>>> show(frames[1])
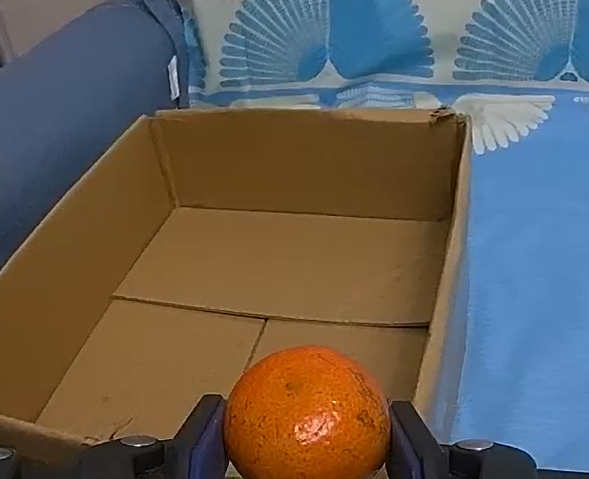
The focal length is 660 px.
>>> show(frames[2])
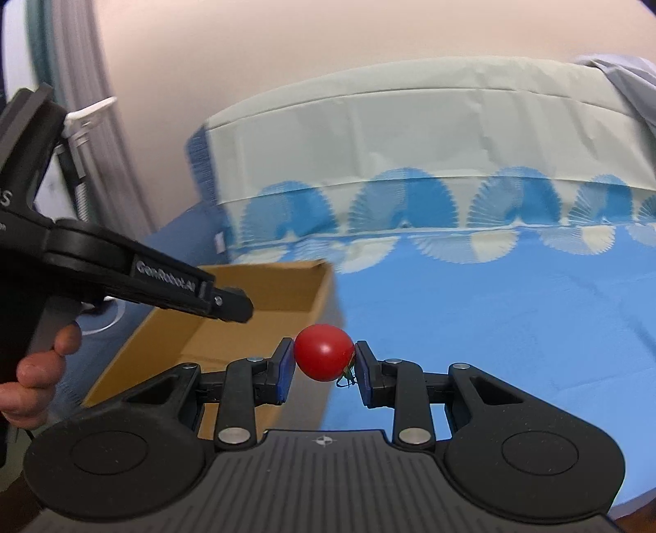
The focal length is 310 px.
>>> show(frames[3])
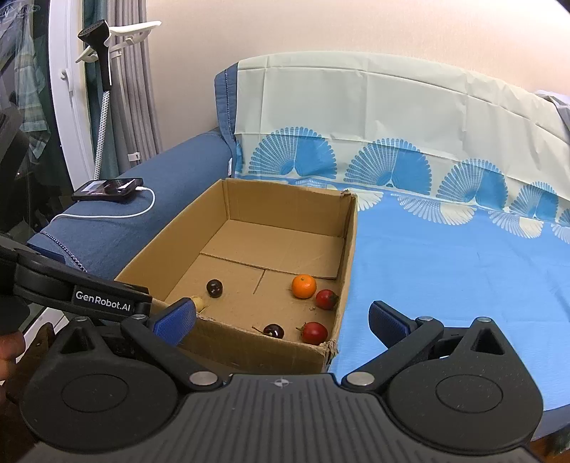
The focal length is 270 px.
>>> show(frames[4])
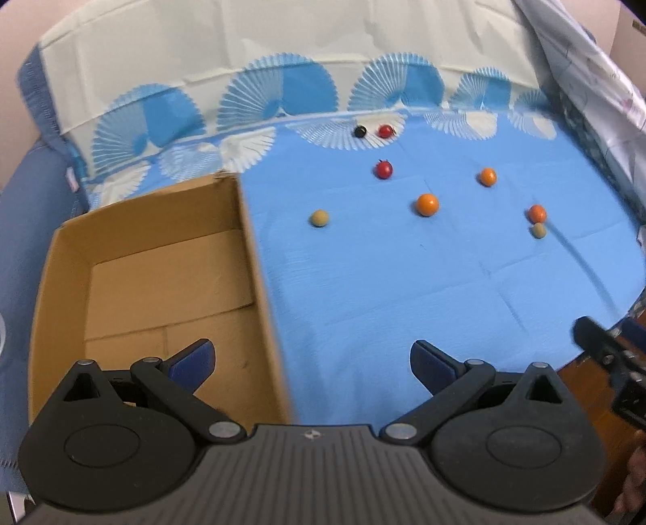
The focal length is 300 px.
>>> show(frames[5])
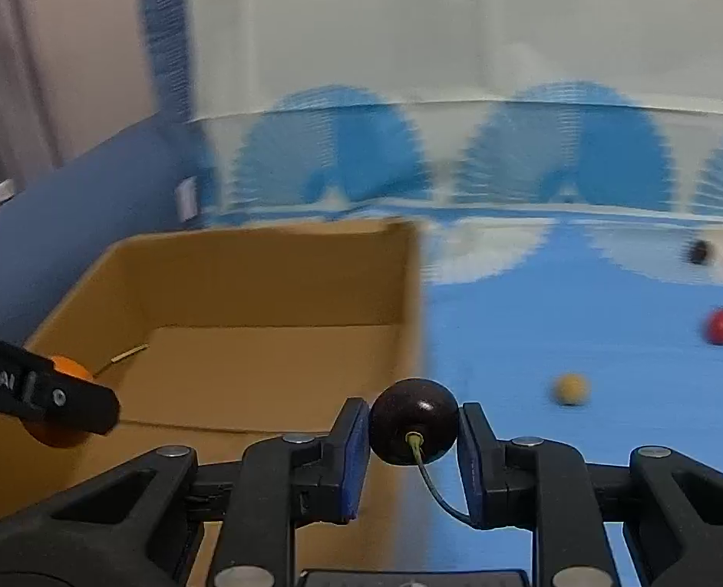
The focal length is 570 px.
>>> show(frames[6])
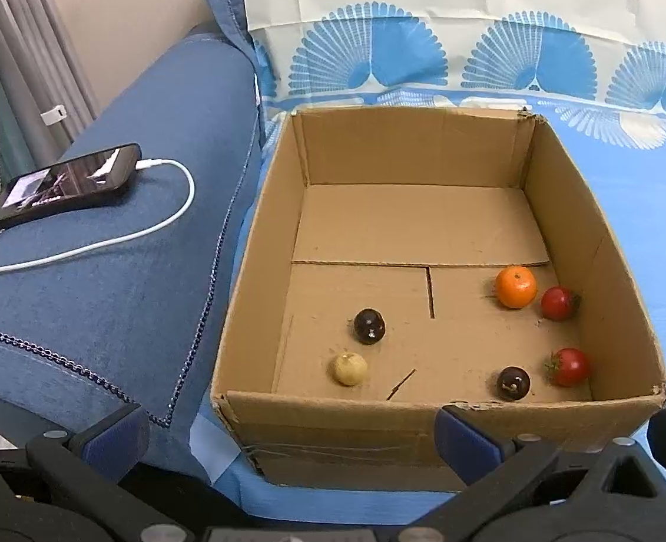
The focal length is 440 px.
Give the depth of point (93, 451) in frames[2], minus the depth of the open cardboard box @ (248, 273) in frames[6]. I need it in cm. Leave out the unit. -26.2
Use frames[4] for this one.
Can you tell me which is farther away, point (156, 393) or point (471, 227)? point (471, 227)
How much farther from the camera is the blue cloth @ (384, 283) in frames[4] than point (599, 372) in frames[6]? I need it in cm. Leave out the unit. 10.8
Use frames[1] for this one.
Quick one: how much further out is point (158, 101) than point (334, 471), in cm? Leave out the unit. 66.2
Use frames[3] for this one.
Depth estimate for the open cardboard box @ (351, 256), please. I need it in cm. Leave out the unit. 33.8
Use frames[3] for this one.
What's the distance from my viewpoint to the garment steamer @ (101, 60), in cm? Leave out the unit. 57.0
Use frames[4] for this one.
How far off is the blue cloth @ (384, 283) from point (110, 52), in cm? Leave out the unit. 67.1
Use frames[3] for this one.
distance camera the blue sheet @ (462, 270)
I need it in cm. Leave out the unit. 47.4
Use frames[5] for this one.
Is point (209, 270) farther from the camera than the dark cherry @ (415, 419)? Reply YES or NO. YES
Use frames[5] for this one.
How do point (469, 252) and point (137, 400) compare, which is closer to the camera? point (137, 400)
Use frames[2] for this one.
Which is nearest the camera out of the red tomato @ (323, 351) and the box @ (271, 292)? red tomato
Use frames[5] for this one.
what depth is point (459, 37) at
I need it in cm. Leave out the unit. 62.0
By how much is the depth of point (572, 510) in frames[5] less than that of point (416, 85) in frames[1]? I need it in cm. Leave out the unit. 72.5
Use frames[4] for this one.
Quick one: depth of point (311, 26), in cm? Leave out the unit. 46.8
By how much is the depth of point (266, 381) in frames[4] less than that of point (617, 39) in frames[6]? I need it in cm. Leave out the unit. 28.9
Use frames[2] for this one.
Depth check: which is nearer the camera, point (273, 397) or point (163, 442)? point (163, 442)
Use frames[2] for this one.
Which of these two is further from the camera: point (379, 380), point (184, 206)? point (184, 206)
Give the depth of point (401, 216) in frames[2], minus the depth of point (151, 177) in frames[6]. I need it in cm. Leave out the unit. 36.1
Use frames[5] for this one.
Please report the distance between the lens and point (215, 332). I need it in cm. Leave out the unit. 53.2
